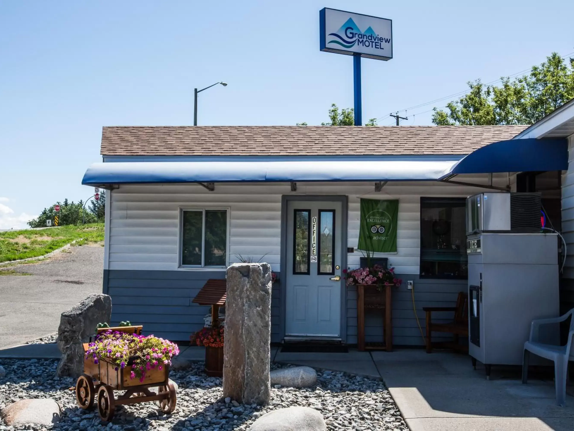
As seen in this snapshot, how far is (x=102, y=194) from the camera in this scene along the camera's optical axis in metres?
51.0

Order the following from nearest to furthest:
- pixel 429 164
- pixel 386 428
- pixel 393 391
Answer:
pixel 386 428 < pixel 393 391 < pixel 429 164

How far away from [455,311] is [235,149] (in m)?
4.14

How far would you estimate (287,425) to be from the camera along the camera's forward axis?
4.40 metres

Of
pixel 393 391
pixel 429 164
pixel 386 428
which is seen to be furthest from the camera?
pixel 429 164

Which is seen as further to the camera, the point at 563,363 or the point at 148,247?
the point at 148,247

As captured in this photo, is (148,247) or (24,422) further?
(148,247)

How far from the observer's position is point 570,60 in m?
30.0

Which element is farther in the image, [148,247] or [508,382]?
[148,247]

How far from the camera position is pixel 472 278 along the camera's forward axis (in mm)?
6905

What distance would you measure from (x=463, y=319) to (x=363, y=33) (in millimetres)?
7901

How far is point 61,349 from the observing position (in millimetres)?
6576

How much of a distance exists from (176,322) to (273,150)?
302cm

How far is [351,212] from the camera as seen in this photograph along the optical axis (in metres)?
8.72

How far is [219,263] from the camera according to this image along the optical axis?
8.91 metres

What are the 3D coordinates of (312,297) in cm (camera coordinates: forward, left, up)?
(881, -40, -126)

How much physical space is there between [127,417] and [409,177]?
4.47 metres

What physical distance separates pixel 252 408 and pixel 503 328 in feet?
9.78

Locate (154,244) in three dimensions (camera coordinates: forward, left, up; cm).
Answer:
(895, 206, -45)

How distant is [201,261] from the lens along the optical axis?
893cm

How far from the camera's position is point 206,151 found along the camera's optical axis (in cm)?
895

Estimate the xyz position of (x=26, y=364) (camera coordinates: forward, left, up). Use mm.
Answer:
(7489, 3381, -1927)

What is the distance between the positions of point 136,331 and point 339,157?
14.6ft
